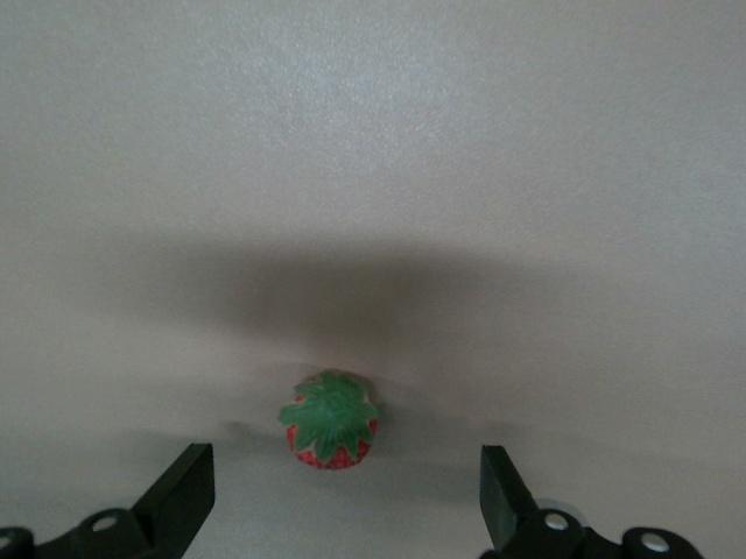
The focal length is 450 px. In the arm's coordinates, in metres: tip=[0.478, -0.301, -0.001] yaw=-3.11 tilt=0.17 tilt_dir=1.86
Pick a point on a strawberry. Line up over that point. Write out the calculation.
Strawberry: pixel (332, 418)
Going straight down, the gripper lands at: (348, 446)
Gap right in the picture ≈ -0.003 m
Gap up in the picture ≈ 0.025 m
Picture right, in the arm's axes = (cos(yaw), sin(yaw)) = (cos(-3.11), sin(-3.11)) = (-1.000, -0.032)
Picture up, in the arm's axes = (-sin(yaw), cos(yaw)) = (0.032, -1.000)
Move = gap right · picture right + gap up · picture up = -0.003 · (-1.000, -0.032) + 0.025 · (0.032, -1.000) = (0.004, -0.025) m
Target = tip + move = (0.478, -0.301) + (0.004, -0.025) = (0.482, -0.326) m
Distance to move = √(0.004² + (-0.025)²) = 0.025 m
Already lined up (within 0.02 m)? 0.025 ≥ 0.02, so no
